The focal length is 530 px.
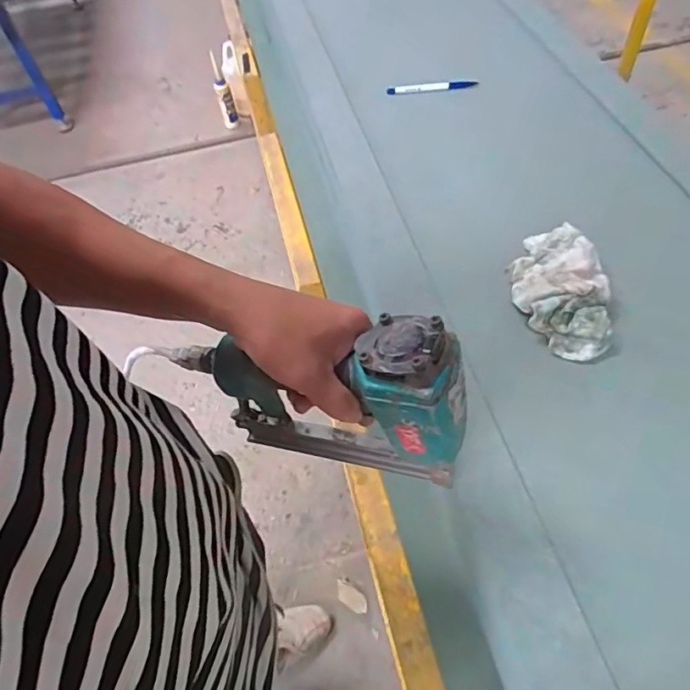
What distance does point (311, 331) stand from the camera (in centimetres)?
35.6

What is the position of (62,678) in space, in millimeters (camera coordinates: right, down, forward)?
(-105, 124, 198)

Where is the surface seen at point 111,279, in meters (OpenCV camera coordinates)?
(-0.158, -0.044, 0.360)

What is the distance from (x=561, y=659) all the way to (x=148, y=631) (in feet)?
1.040

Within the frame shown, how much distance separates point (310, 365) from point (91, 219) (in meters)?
0.177

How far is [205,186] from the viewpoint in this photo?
80.99 inches

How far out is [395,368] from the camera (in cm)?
32.6

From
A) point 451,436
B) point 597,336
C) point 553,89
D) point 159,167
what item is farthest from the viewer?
point 159,167

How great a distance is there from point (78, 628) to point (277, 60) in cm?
168.7

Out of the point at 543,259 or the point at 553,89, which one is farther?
the point at 553,89

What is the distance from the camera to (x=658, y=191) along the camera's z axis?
1022 mm

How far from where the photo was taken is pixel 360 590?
3.782 feet

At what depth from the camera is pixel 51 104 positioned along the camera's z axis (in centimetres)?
230.3

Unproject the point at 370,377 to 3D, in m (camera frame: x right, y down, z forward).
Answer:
(0.016, 0.021, 0.340)

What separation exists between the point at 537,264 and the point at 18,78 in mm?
2535

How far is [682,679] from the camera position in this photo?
16.30 inches

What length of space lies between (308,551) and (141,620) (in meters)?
1.046

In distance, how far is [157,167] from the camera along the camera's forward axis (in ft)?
7.321

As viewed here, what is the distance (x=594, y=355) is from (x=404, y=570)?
32.1 cm

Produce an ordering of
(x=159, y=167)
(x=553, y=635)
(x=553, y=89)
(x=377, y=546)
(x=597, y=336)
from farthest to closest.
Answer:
(x=159, y=167)
(x=553, y=89)
(x=377, y=546)
(x=597, y=336)
(x=553, y=635)

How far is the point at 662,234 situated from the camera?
1.064 m

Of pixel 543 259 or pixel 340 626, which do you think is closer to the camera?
pixel 543 259

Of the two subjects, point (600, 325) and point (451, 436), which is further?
point (600, 325)
